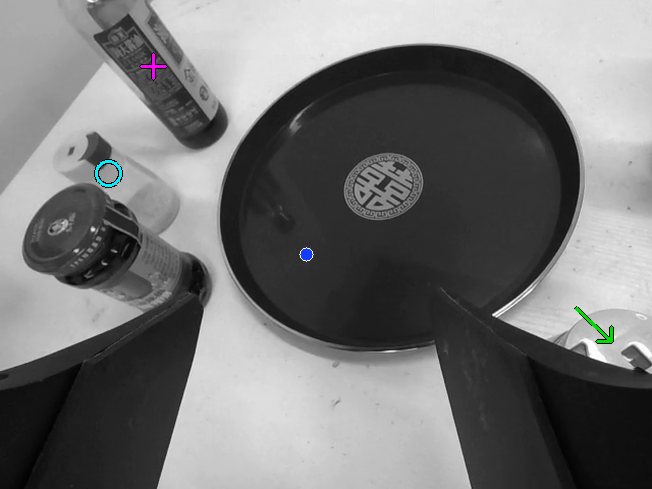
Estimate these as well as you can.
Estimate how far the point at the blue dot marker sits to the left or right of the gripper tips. 1.3 cm left
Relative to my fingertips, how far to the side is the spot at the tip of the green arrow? 12.3 cm right
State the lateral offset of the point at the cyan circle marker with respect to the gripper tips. 18.6 cm left
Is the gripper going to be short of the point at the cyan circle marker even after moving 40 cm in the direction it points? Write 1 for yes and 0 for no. 0
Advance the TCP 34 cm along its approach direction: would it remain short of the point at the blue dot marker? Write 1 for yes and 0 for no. 0
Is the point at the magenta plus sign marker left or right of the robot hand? left
